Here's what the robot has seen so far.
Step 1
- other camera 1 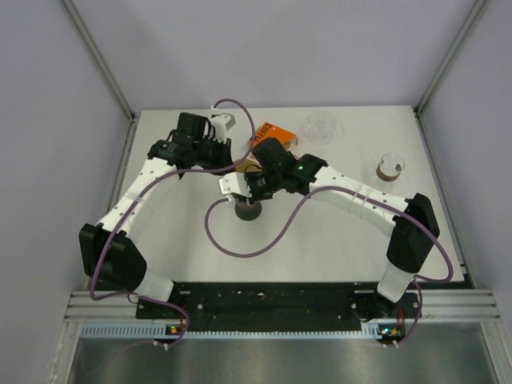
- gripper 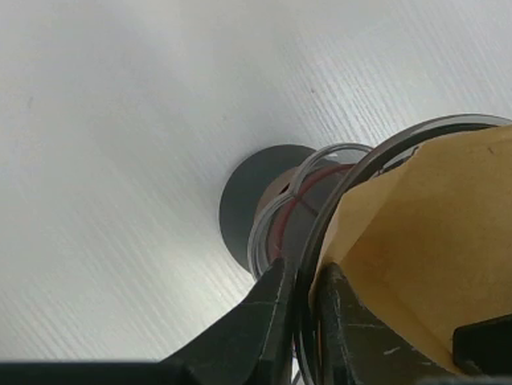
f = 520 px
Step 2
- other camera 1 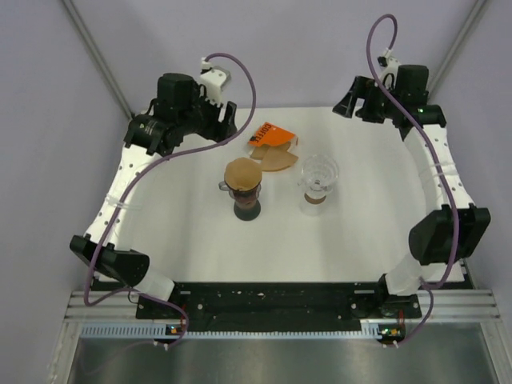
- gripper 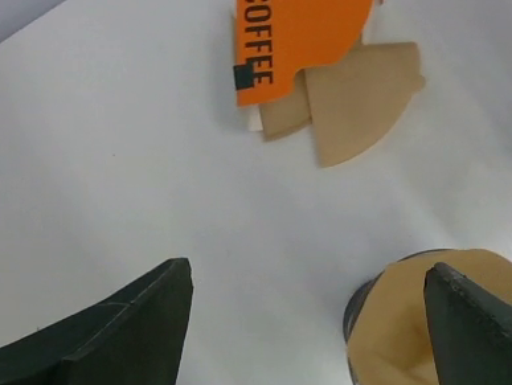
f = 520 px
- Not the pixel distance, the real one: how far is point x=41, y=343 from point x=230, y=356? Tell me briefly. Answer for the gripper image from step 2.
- 40.4cm or so.
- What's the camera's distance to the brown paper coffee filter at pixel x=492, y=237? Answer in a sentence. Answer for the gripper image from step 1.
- It's about 16.5cm away.
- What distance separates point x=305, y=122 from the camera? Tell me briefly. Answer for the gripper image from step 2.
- Approximately 50.1cm.
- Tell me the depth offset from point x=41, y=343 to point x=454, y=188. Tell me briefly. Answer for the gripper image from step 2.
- Close to 38.6cm.
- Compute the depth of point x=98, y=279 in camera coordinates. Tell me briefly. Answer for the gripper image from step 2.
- Maybe 50.3cm.
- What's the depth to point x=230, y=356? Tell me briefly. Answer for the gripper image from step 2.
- About 47.3cm.
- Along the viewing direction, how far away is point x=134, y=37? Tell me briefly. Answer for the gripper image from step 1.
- Estimated at 31.9cm.
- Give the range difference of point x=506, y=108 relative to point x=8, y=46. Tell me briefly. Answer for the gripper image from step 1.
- by 6.0cm
